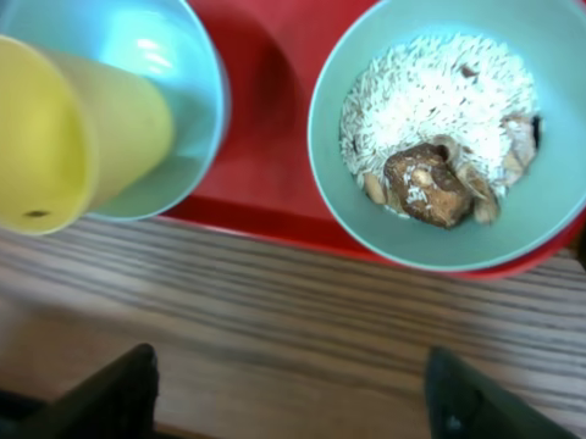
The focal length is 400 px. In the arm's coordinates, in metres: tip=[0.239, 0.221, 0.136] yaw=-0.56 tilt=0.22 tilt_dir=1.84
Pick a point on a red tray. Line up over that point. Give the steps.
Red tray: pixel (254, 200)
Going straight down, the gripper lands at: (331, 212)
Offset right in the image ≈ -0.046 m
Offset up in the image ≈ 0.004 m
Image right, in the arm's axes = (cos(yaw), sin(yaw)) = (cos(-0.56), sin(-0.56)) = (0.847, -0.531)
Image up, in the arm's axes = (-sin(yaw), cos(yaw)) = (0.531, 0.847)
Move = offset right × image right + offset up × image up = -0.046 × (0.847, -0.531) + 0.004 × (0.531, 0.847) = (-0.037, 0.028) m
Goal = tip + move = (0.239, 0.221) + (-0.037, 0.028) = (0.202, 0.249) m
Length of the move = √((-0.037)² + 0.028²) = 0.046 m
Lined up before the move (within 0.02 m)? 0.046 ≥ 0.02, so no
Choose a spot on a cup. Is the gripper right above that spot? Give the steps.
Cup: pixel (48, 127)
Going straight down, the gripper lands at: (331, 212)
Offset right in the image ≈ -0.121 m
Offset up in the image ≈ 0.049 m
Image right, in the arm's axes = (cos(yaw), sin(yaw)) = (cos(-0.56), sin(-0.56)) = (0.847, -0.531)
Image up, in the arm's axes = (-sin(yaw), cos(yaw)) = (0.531, 0.847)
Move = offset right × image right + offset up × image up = -0.121 × (0.847, -0.531) + 0.049 × (0.531, 0.847) = (-0.076, 0.106) m
Goal = tip + move = (0.239, 0.221) + (-0.076, 0.106) = (0.163, 0.327) m
Length of the move = √((-0.076)² + 0.106²) = 0.130 m
Lined up (within 0.02 m)? 0.130 ≥ 0.02, so no
